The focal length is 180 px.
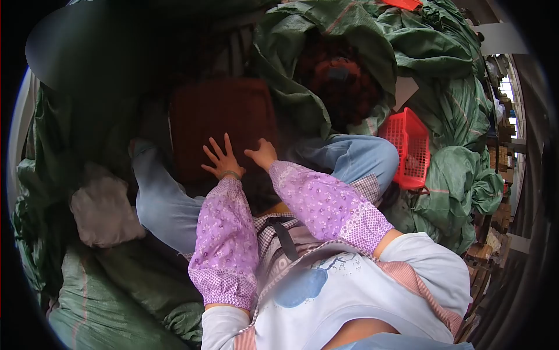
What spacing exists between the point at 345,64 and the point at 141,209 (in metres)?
0.736

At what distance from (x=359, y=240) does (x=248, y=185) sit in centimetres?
58.5

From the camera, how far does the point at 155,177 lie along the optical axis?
36.2 cm

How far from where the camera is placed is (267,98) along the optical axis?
0.538 metres

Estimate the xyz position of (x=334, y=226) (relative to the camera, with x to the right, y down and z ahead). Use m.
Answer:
(0.088, 0.083, 0.285)

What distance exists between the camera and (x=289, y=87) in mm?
609

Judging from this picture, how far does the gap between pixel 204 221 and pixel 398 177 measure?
2.334 feet

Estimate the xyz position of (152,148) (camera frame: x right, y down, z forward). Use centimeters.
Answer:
(-44.1, -9.4, 48.9)

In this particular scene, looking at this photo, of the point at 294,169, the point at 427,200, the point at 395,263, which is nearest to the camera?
the point at 395,263

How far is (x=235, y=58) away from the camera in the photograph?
2.150ft

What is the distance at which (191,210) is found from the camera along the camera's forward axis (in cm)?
33.6

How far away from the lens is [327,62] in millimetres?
567

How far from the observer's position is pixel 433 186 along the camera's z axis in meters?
0.849

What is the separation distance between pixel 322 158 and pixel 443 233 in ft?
4.017

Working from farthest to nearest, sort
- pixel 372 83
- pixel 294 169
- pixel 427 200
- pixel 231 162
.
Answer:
pixel 427 200 → pixel 372 83 → pixel 231 162 → pixel 294 169

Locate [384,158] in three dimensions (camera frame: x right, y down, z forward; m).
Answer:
(0.279, -0.048, 0.436)

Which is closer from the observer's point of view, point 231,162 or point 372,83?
point 231,162

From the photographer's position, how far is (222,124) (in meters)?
0.481

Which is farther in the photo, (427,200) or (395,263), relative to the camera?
(427,200)

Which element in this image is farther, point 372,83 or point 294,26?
point 372,83

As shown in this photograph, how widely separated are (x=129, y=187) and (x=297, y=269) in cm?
75.1

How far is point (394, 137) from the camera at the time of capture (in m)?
0.682

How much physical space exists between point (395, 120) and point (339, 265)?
754 millimetres
